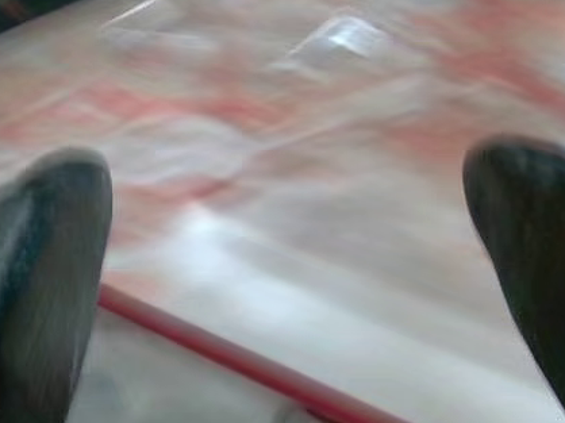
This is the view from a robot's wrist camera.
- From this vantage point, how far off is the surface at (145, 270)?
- 24.4 cm
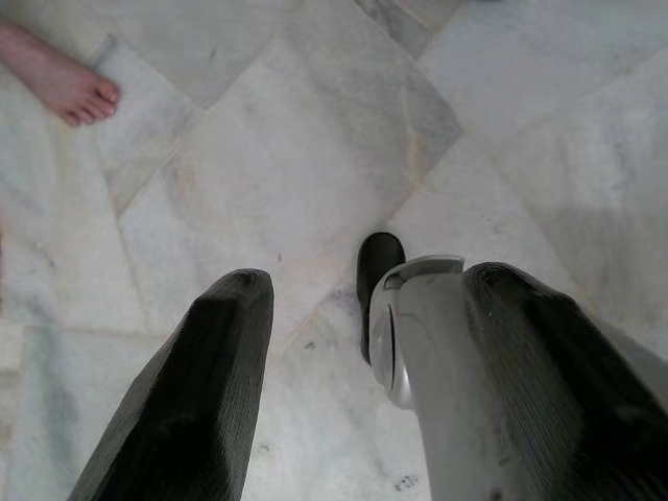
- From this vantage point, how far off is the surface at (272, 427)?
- 64.1 cm
